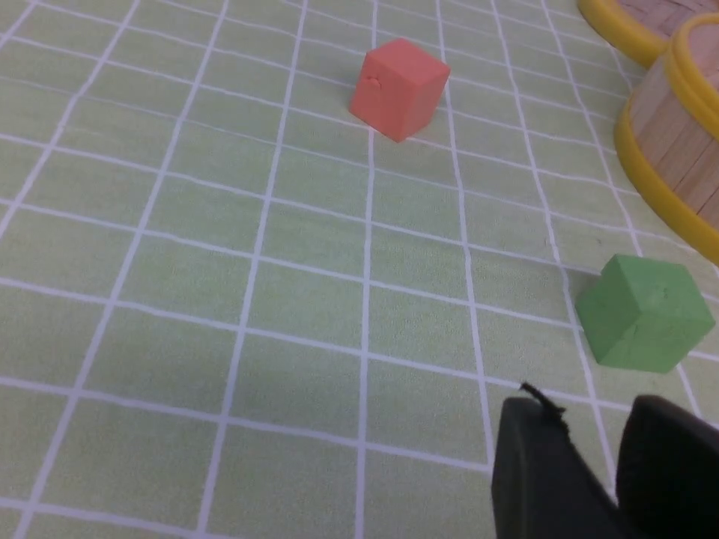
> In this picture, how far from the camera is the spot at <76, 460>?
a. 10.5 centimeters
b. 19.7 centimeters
b
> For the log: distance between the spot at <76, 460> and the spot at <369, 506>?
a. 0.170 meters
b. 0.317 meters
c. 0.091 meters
c
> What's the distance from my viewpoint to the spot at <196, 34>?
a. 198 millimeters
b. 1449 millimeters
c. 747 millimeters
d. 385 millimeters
d
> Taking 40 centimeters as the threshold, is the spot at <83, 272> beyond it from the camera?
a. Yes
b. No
b
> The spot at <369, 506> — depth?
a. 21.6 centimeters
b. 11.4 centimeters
a
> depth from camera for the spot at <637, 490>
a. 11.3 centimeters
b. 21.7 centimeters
a
